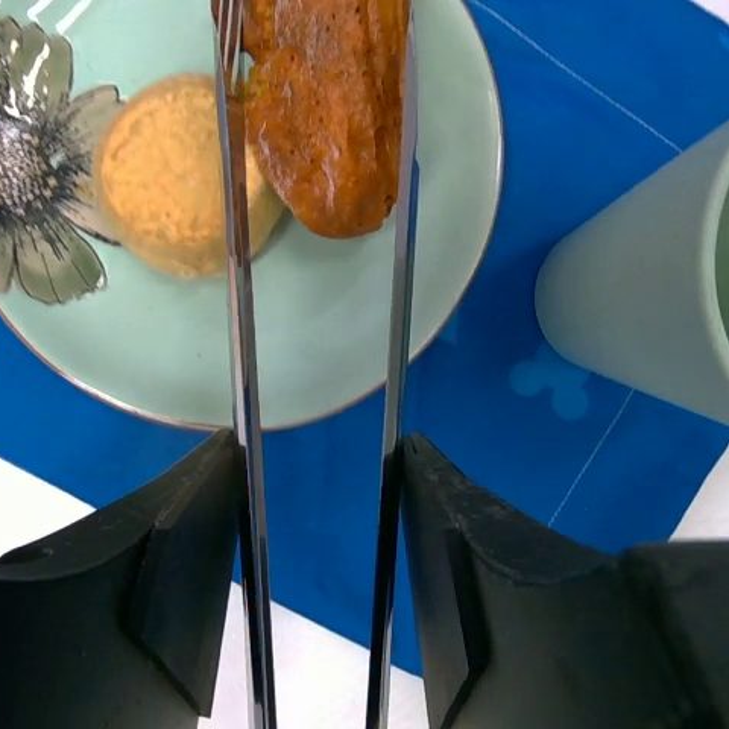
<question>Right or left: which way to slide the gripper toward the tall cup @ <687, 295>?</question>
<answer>right</answer>
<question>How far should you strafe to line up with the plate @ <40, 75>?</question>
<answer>10.4 centimetres left</answer>
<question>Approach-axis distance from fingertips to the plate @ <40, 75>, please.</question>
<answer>13.6 centimetres</answer>
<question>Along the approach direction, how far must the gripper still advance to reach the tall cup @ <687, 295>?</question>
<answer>0.7 centimetres</answer>
